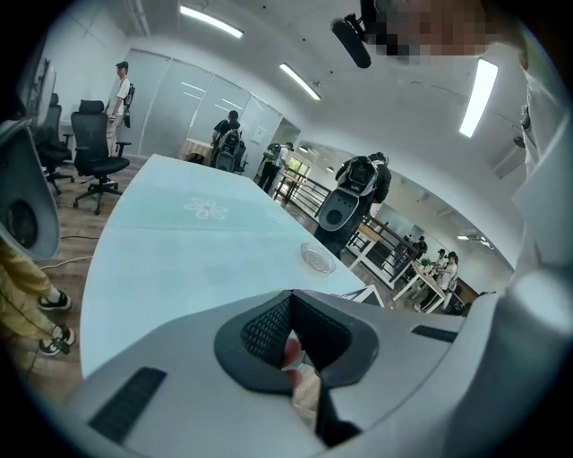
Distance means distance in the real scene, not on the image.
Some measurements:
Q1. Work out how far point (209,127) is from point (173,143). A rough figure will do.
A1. About 0.9 metres.

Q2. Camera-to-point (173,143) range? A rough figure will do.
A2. About 2.1 metres.

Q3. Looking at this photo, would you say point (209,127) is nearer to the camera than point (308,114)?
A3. Yep.

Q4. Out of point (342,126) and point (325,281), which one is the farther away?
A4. Point (342,126).

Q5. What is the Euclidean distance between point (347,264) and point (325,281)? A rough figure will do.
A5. About 2.3 metres.

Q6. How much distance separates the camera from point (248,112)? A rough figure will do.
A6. About 2.7 metres.

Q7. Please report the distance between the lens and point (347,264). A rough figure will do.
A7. About 2.4 metres.

